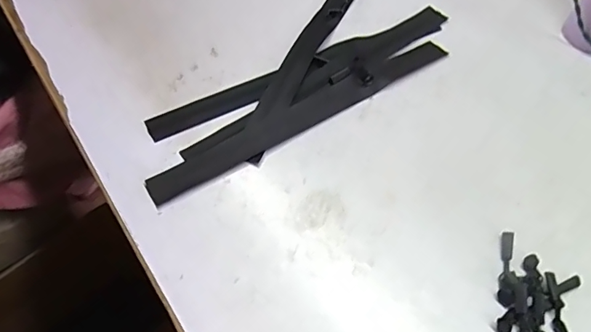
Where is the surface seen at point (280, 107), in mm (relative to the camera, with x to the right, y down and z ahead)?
(-15, -59, 482)

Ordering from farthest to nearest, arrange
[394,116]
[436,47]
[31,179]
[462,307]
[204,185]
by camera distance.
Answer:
1. [31,179]
2. [436,47]
3. [394,116]
4. [204,185]
5. [462,307]

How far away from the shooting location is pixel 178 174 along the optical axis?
0.440 metres

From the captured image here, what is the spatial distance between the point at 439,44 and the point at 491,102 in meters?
0.095

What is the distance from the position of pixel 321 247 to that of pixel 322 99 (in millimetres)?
162

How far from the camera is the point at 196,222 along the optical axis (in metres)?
0.413

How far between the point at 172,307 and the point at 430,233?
0.736ft

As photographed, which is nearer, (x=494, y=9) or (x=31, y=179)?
(x=494, y=9)

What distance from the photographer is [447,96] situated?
19.81 inches

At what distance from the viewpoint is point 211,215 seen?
41.5 centimetres

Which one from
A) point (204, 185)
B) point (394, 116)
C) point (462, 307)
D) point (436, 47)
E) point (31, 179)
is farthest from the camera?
point (31, 179)

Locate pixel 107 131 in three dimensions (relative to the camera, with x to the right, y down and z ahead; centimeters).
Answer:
(-18.4, -3.4, 46.4)

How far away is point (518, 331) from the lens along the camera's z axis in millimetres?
365

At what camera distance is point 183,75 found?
50.9 centimetres

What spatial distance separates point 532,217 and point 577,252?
0.044 m

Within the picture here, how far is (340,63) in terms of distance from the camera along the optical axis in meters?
0.510

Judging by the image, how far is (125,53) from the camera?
525 millimetres

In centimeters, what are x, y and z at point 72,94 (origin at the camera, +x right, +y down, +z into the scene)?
(-23.0, -7.4, 49.1)

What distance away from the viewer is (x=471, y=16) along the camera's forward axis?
57.6 cm

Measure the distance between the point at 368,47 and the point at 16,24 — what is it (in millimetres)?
398

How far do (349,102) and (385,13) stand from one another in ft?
0.479

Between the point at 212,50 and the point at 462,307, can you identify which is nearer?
the point at 462,307

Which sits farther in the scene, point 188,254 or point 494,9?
point 494,9
